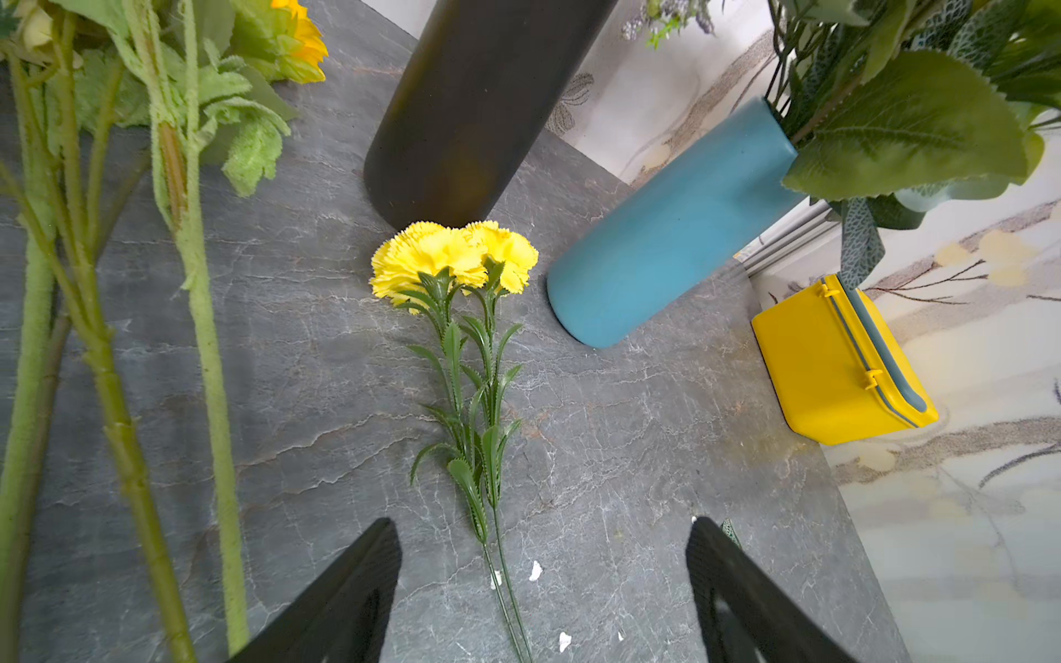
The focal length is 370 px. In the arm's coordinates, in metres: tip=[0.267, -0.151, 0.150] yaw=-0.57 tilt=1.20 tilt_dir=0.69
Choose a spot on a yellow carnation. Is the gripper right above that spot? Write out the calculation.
Yellow carnation: pixel (506, 245)
Going straight down, the gripper lands at: (372, 573)
Error right in the picture ≈ 0.020 m
Error up in the picture ≈ 0.167 m
Picture right, in the arm's axes = (cos(yaw), sin(yaw)) = (cos(-0.57), sin(-0.57)) = (0.842, -0.540)
Picture up, in the arm's axes = (-sin(yaw), cos(yaw)) = (0.540, 0.842)
Move = error right * picture right + error up * picture up = 0.020 * (0.842, -0.540) + 0.167 * (0.540, 0.842) = (0.107, 0.130) m
Goal = tip + move = (0.267, -0.151) + (0.107, 0.130) = (0.374, -0.021) m
Distance to move = sqrt(0.107^2 + 0.130^2) = 0.168 m
Lined up (within 0.02 m)? 0.168 >= 0.02, so no
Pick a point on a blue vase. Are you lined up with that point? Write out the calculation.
Blue vase: pixel (716, 196)
Going straight down, the gripper lands at: (372, 573)
Error right in the picture ≈ 0.119 m
Error up in the picture ≈ 0.192 m
Picture right, in the arm's axes = (cos(yaw), sin(yaw)) = (cos(-0.57), sin(-0.57)) = (0.842, -0.540)
Picture up, in the arm's axes = (-sin(yaw), cos(yaw)) = (0.540, 0.842)
Move = error right * picture right + error up * picture up = 0.119 * (0.842, -0.540) + 0.192 * (0.540, 0.842) = (0.204, 0.097) m
Goal = tip + move = (0.267, -0.151) + (0.204, 0.097) = (0.471, -0.054) m
Distance to move = sqrt(0.204^2 + 0.097^2) = 0.226 m
Lined up (within 0.02 m)? 0.226 >= 0.02, so no
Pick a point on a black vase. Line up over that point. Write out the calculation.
Black vase: pixel (499, 53)
Going straight down, the gripper lands at: (372, 573)
Error right in the picture ≈ -0.033 m (as if seen from straight overhead; perspective puts the point's pixel right of the landing spot)
Error up in the picture ≈ 0.206 m
Picture right, in the arm's axes = (cos(yaw), sin(yaw)) = (cos(-0.57), sin(-0.57)) = (0.842, -0.540)
Picture up, in the arm's axes = (-sin(yaw), cos(yaw)) = (0.540, 0.842)
Move = error right * picture right + error up * picture up = -0.033 * (0.842, -0.540) + 0.206 * (0.540, 0.842) = (0.083, 0.191) m
Goal = tip + move = (0.267, -0.151) + (0.083, 0.191) = (0.350, 0.040) m
Distance to move = sqrt(0.083^2 + 0.191^2) = 0.208 m
Lined up to begin with (within 0.02 m)? 0.208 >= 0.02, so no
